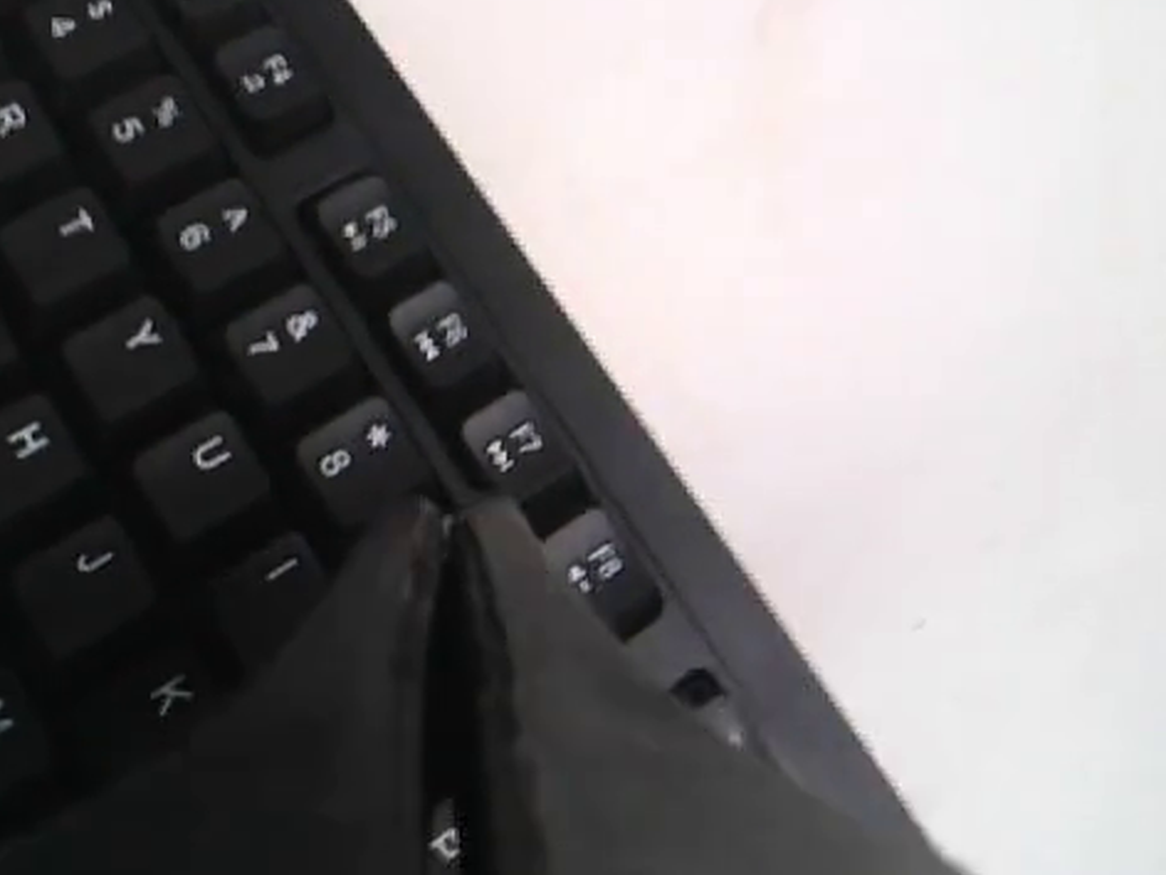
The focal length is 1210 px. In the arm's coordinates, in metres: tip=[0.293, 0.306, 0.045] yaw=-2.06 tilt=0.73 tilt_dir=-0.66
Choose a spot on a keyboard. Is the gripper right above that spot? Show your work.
Keyboard: at (67, 305)
Where the gripper would land: (383, 674)
Error right in the picture ≈ -0.044 m
Error up in the picture ≈ 0.047 m
Picture right, in the arm's axes = (cos(yaw), sin(yaw)) = (cos(-2.06), sin(-2.06)) = (-0.470, -0.883)
Picture up, in the arm's axes = (-sin(yaw), cos(yaw)) = (0.883, -0.470)
Move = error right × picture right + error up × picture up = -0.044 × (-0.470, -0.883) + 0.047 × (0.883, -0.470) = (0.062, 0.017) m
Goal = tip + move = (0.293, 0.306) + (0.062, 0.017) = (0.355, 0.323) m
Length of the move = √(0.062² + 0.017²) = 0.064 m
Lined up (within 0.02 m)? 0.064 ≥ 0.02, so no
